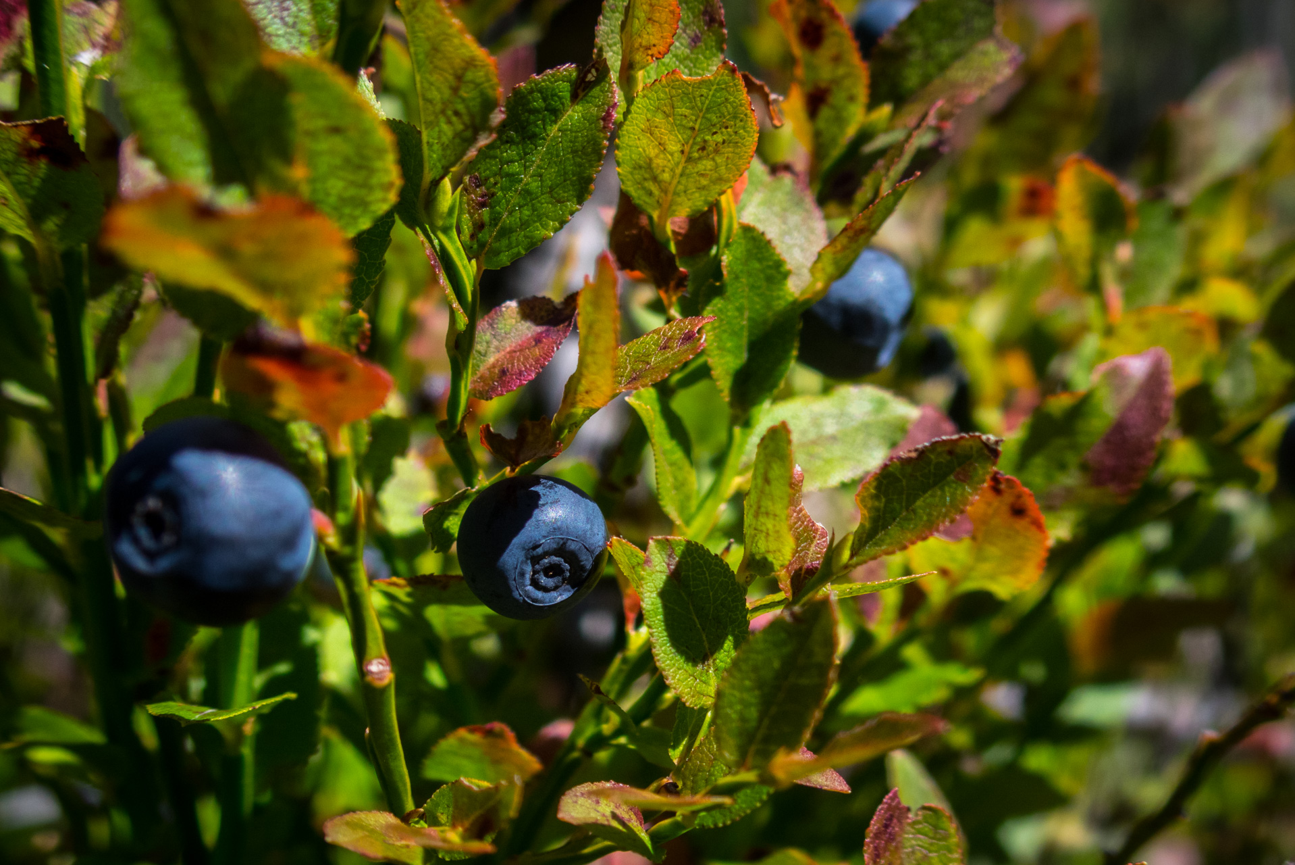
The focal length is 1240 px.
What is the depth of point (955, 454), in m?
0.063
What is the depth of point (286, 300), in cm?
5.0
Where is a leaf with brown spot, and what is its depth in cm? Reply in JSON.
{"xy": [306, 382], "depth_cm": 5.1}
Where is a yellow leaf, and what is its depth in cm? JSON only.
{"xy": [991, 544], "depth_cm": 7.8}
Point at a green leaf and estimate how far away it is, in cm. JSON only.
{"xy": [236, 249], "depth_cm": 4.7}
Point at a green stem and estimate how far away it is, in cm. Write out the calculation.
Location: (368, 636)
Endpoints: (337, 454), (399, 815)
Span in pixels = √((399 - 337)² + (815 - 454)²) = 366 px
Real span ≈ 1.8 cm
Depth = focal length × real span / span in pixels = 1240 × 1.8 / 366 = 6.1 cm
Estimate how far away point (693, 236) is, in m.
0.073
